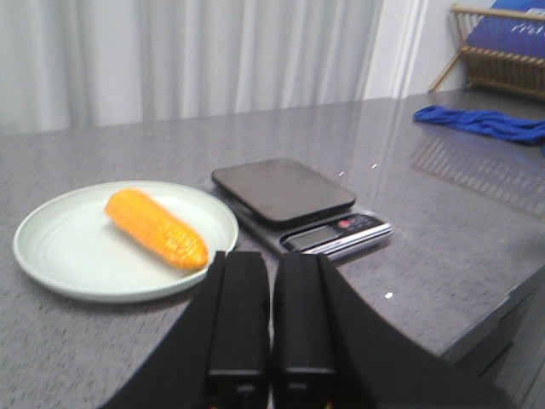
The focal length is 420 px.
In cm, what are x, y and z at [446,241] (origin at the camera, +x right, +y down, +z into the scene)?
(19.8, 6.4, 47.9)

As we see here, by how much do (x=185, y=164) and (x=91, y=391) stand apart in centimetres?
38.7

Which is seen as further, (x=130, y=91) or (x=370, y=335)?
(x=130, y=91)

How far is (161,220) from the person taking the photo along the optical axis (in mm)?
386

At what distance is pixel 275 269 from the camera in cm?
39.7

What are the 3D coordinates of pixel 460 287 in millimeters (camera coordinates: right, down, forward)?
(179, 98, 403)

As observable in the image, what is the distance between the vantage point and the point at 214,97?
0.842 meters

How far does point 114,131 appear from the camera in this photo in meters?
0.717

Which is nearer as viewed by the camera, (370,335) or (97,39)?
(370,335)

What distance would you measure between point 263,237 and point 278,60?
1.835ft

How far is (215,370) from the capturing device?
7.2cm

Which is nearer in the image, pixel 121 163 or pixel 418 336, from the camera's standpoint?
pixel 418 336

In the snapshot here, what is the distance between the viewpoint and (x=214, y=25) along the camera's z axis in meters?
0.781

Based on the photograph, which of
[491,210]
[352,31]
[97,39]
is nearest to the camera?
[491,210]

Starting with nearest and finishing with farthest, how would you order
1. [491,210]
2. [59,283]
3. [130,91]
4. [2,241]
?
[59,283] → [2,241] → [491,210] → [130,91]

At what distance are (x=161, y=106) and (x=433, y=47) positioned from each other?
86.9 cm

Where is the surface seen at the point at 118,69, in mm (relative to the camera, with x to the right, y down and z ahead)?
(-258, -194, 701)

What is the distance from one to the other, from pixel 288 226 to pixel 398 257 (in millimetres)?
120

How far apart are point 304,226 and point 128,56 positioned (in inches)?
18.12

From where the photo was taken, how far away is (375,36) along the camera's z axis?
3.490ft

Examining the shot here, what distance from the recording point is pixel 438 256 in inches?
17.62

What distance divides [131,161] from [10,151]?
170 mm

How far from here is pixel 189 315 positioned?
8.4 cm
